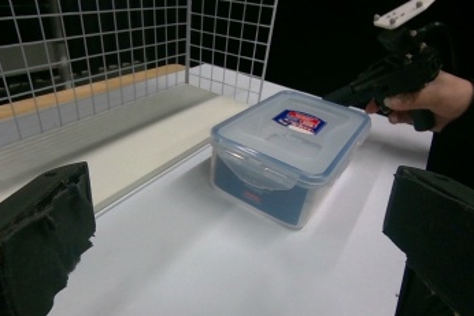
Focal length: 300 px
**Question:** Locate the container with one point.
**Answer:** (x=291, y=147)

